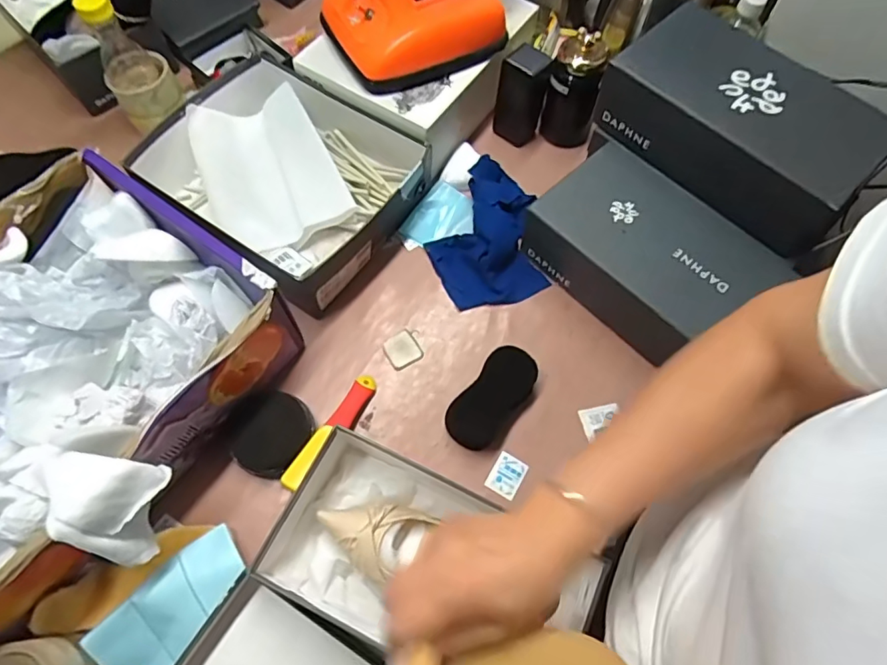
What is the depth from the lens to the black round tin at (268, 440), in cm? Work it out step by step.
Edge pixels: (301, 400), (246, 471)
Real size across the view ≈ 10.2 cm
Size in pixels = √((301 - 246)² + (471 - 400)²) = 90 px
Focal length ≈ 520 px
Depth = focal length × real size / size in pixels = 520 × 10.2 / 90 = 58.9 cm
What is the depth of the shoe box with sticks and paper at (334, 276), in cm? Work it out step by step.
Edge pixels: (198, 91), (386, 244)
Real size across the view ≈ 32.8 cm
Size in pixels = √((386 - 198)² + (244 - 91)²) = 242 px
Depth = focal length × real size / size in pixels = 520 × 32.8 / 242 = 70.5 cm
